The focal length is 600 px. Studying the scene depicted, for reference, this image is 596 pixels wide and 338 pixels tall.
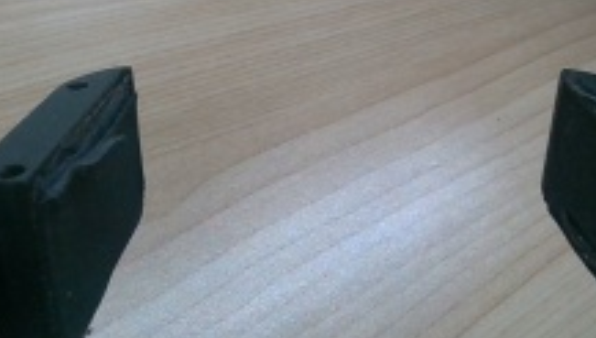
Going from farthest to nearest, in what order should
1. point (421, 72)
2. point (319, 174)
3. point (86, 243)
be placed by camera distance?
point (421, 72) > point (319, 174) > point (86, 243)

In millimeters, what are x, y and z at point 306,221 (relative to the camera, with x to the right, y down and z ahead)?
(3, 15, 177)

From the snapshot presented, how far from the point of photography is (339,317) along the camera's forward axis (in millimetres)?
163

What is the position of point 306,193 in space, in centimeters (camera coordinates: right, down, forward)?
(0.3, 0.7, 18.2)

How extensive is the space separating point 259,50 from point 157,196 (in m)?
0.068

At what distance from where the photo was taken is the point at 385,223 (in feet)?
0.593

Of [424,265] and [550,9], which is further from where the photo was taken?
[550,9]

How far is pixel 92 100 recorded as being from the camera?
3.50 inches

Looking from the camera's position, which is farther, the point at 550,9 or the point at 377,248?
the point at 550,9

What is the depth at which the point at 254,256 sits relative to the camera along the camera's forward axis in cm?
16.8

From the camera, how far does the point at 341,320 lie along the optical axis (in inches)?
6.41

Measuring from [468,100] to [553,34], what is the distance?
6.3cm

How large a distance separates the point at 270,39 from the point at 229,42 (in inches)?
0.60

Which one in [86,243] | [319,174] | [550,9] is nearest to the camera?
[86,243]

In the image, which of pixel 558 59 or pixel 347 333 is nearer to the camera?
pixel 347 333

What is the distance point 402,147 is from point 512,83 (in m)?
0.059

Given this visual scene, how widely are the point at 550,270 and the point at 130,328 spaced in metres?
0.121

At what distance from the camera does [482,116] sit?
0.693 ft

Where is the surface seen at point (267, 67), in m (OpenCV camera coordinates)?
(-0.011, -0.036, 0.208)

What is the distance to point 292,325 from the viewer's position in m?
0.160

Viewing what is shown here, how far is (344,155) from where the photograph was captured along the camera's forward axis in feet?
0.631

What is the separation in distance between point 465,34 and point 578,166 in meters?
0.152

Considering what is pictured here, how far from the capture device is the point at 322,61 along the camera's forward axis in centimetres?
21.3
